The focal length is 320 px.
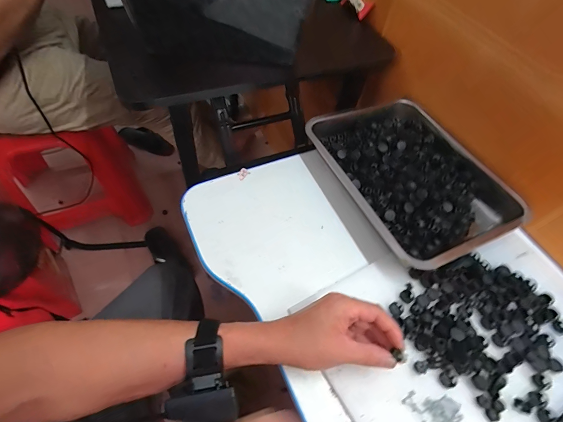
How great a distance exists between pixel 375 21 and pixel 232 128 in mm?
366

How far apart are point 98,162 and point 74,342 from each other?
0.809 m

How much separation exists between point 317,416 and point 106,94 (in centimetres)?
82.7

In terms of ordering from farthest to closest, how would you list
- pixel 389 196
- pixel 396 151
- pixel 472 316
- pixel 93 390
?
1. pixel 396 151
2. pixel 389 196
3. pixel 472 316
4. pixel 93 390

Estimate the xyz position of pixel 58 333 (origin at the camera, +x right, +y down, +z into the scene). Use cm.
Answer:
(-20.1, 11.0, 28.4)

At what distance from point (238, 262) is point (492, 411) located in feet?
1.117

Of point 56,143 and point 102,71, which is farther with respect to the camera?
point 56,143

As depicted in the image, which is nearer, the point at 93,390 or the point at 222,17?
the point at 93,390

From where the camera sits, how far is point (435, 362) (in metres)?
0.370

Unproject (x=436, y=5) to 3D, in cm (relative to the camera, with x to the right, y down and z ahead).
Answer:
(29.1, -38.7, 59.5)

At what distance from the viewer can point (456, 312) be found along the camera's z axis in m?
0.404

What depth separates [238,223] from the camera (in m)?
0.476

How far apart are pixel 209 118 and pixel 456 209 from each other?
2.517 ft

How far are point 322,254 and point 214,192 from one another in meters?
0.196

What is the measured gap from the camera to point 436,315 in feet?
1.310

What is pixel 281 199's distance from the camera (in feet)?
1.660

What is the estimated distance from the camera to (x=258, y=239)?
46.6 centimetres

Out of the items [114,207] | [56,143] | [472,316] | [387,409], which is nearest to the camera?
[387,409]

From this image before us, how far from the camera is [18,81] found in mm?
670

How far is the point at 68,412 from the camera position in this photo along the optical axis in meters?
0.283

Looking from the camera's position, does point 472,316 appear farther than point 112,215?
No

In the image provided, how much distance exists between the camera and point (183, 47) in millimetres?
523

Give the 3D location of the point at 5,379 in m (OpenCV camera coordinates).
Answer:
(-0.218, 0.133, 0.250)
